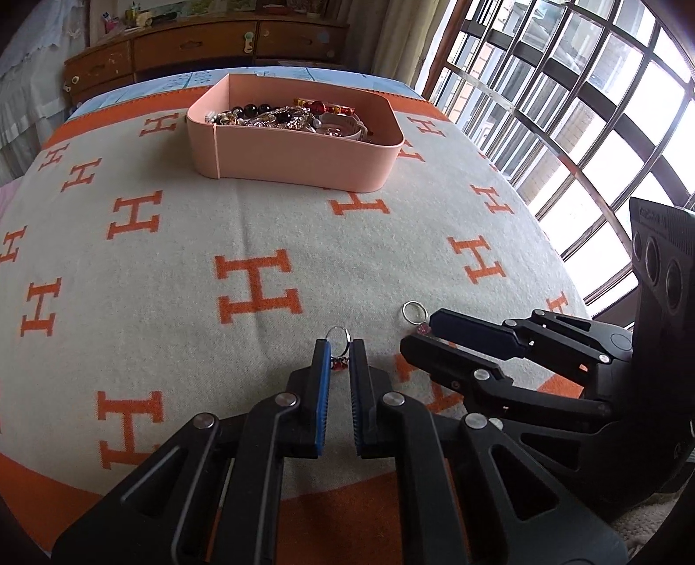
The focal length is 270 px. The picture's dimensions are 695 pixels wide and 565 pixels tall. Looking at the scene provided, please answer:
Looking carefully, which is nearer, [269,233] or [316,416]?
[316,416]

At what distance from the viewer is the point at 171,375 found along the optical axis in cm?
11.0

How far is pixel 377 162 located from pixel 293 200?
0.07 metres

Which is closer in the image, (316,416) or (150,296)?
(316,416)

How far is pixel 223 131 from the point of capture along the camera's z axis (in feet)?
0.49

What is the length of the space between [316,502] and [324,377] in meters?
0.07

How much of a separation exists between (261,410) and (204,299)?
0.286 ft

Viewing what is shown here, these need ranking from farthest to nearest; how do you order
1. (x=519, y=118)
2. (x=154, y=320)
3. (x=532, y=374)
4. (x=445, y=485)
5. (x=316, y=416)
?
(x=519, y=118) > (x=532, y=374) > (x=154, y=320) > (x=316, y=416) > (x=445, y=485)

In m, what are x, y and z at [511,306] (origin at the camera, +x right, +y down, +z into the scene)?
(0.133, 0.021, 0.189)

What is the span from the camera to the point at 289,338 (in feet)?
0.45

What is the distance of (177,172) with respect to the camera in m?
0.18

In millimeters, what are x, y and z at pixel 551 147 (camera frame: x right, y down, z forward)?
(472, -302, 424)

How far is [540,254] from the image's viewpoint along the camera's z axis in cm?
24.0

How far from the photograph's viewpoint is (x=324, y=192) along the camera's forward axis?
200mm

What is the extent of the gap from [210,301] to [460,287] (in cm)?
16.6

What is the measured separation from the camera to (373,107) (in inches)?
9.61

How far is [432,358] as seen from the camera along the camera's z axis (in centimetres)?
12.3

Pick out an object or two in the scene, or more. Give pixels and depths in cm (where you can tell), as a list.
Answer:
- grey blanket [304,226]: 17.8 cm
- red-stone ring [338,344]
